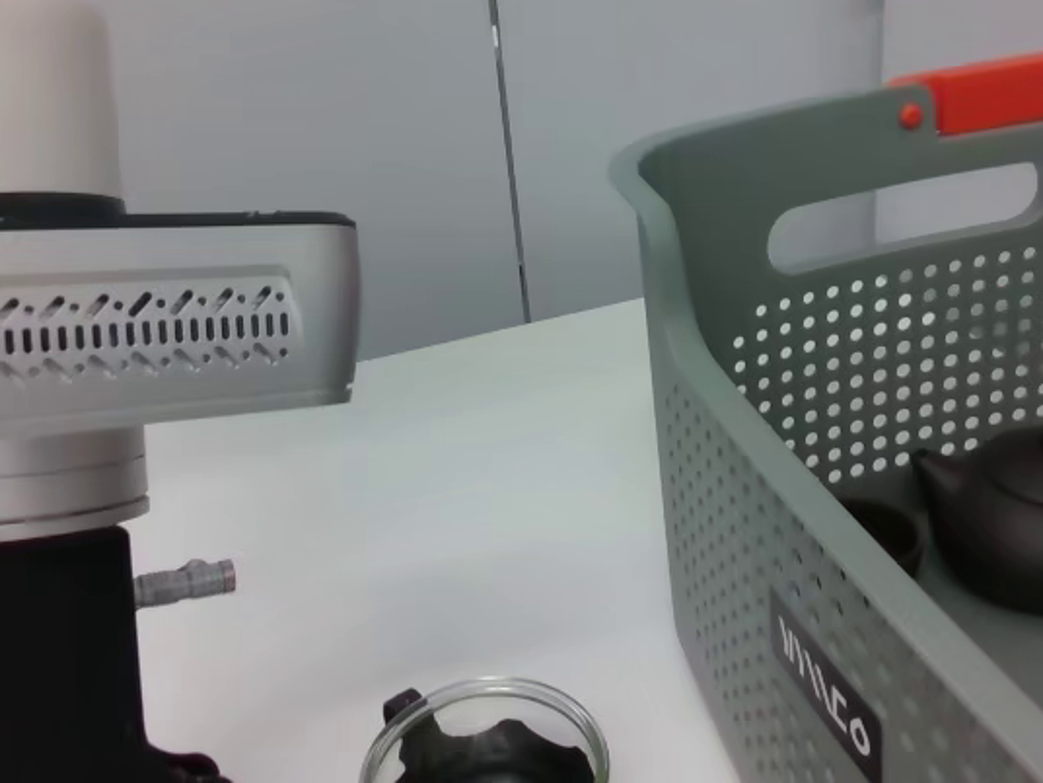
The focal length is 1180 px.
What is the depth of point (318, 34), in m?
0.711
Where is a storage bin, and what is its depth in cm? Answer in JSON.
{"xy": [785, 491], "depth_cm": 27.6}
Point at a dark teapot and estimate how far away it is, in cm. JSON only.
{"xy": [1018, 521], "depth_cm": 43.1}
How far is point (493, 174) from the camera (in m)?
0.769
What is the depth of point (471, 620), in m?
0.486
